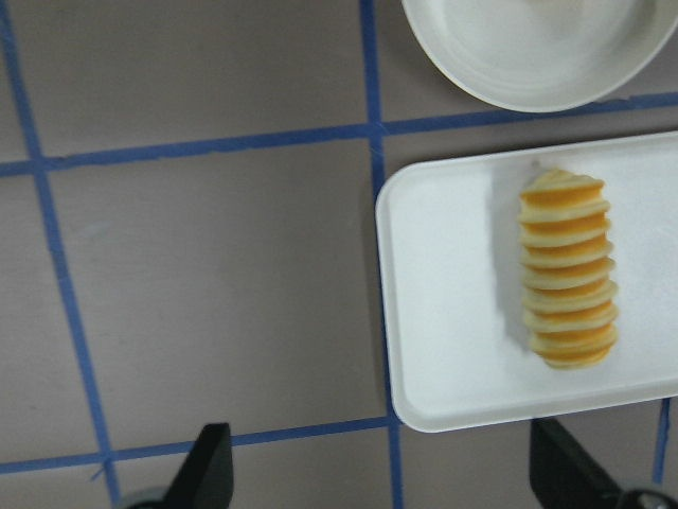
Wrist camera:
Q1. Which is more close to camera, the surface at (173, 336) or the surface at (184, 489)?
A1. the surface at (184, 489)

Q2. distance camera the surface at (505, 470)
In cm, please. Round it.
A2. 44 centimetres

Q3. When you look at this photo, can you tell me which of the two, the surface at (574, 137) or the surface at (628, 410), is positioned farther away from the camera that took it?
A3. the surface at (628, 410)

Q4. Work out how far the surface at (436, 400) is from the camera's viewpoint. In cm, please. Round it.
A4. 41 centimetres

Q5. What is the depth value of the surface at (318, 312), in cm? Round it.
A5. 39 centimetres

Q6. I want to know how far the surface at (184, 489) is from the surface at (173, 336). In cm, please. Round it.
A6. 29 centimetres

